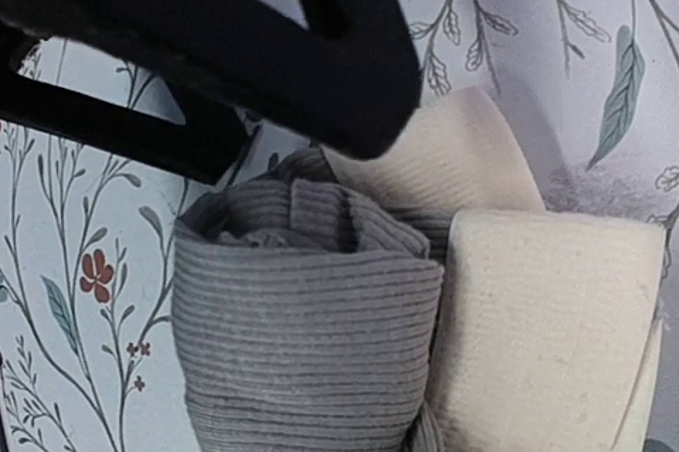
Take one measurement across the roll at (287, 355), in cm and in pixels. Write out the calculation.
Actual size ~ 3.7 cm
Opposite edges: (178, 353), (427, 358)
Apparent size = sqrt((427 - 178)**2 + (358 - 353)**2) = 249 px
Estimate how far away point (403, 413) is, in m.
0.07
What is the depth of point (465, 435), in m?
0.07
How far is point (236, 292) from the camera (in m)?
0.06
